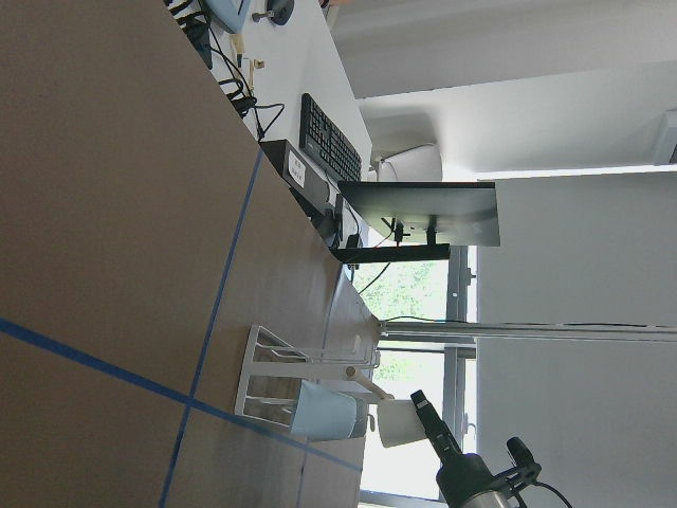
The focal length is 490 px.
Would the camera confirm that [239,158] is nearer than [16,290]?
No

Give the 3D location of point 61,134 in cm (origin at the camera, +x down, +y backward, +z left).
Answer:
(-10.9, -43.7, 24.7)

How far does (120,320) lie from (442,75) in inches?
82.43

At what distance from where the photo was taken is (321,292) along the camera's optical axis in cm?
101.5

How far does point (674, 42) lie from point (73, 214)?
2.33 meters

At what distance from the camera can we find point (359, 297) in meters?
1.25

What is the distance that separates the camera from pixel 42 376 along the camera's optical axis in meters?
0.41

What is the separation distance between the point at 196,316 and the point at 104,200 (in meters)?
0.20

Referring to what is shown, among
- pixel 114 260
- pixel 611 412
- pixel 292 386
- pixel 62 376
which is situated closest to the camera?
pixel 62 376

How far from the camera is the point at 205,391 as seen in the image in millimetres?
634

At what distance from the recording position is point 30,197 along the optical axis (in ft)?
1.33

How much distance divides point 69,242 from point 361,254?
85.5 cm

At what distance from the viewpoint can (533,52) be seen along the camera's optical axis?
2.15m

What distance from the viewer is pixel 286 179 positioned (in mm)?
952

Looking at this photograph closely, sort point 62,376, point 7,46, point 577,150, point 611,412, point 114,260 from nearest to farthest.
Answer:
point 7,46 → point 62,376 → point 114,260 → point 611,412 → point 577,150

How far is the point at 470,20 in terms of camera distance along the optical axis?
2306 mm

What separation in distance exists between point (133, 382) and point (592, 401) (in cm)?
220.4

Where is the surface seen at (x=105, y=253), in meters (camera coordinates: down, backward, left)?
(-0.003, -0.482, 0.229)

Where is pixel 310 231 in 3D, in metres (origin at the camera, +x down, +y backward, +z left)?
(-0.050, -0.965, 0.056)

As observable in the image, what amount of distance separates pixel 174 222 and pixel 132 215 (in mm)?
67

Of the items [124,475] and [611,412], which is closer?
[124,475]

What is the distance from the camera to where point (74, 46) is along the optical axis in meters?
0.45
